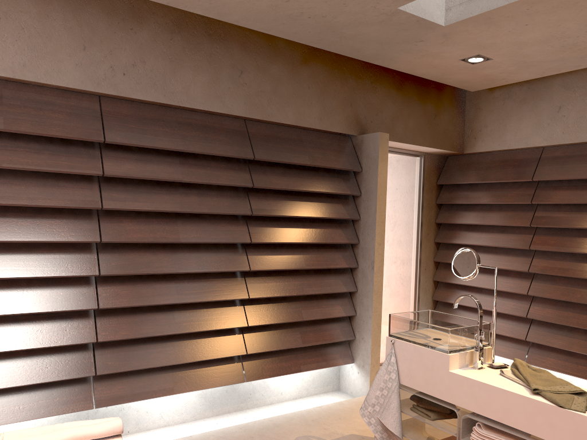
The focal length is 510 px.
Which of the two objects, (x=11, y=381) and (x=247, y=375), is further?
(x=247, y=375)

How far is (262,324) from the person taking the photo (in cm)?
351

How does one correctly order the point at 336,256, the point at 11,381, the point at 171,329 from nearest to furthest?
the point at 11,381 < the point at 171,329 < the point at 336,256

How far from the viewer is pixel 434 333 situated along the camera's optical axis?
2.55 meters

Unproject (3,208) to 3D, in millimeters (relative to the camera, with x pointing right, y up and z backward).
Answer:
(-1527, 59, -2674)

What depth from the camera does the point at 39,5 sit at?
2734 millimetres

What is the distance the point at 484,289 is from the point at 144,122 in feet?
10.8

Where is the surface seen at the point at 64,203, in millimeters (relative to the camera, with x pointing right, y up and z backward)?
(-1245, 89, -2764)

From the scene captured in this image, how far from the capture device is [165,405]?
3305 millimetres

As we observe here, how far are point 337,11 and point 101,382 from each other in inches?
99.7

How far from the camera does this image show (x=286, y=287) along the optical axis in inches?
144

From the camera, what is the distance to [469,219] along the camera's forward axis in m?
4.69

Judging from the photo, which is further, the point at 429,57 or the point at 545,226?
the point at 545,226

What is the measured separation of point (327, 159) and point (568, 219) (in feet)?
6.42

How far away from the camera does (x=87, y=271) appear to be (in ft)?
9.33

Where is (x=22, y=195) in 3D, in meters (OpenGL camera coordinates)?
(-1.42, 0.13, -2.67)

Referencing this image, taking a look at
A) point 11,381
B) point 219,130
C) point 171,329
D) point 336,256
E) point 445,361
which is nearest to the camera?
point 445,361

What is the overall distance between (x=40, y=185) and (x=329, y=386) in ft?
8.62

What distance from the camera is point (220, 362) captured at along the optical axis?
11.2 feet

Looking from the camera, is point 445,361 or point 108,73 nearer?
point 445,361

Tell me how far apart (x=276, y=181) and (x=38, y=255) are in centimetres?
157

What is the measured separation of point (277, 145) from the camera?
362cm

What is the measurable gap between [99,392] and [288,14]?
2442 mm
